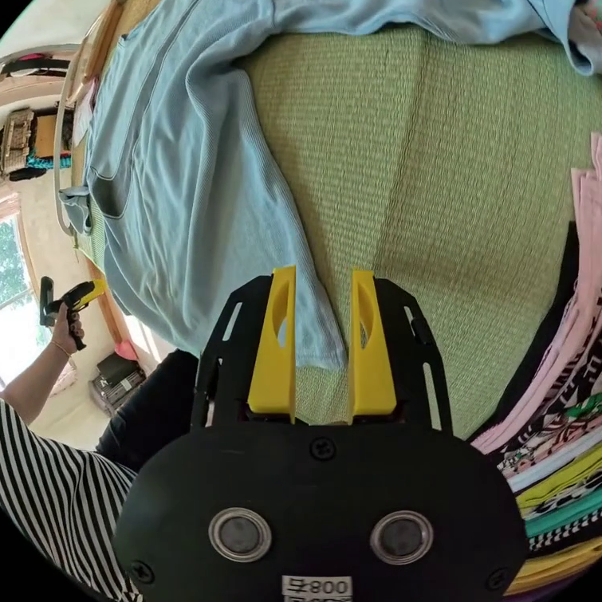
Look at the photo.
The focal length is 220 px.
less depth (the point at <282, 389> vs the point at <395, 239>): The point at <282, 389>
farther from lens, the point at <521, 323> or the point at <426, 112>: The point at <521, 323>
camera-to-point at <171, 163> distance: 243 mm
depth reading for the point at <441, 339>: 185 mm
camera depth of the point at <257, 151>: 181 mm
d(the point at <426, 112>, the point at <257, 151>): 152 mm
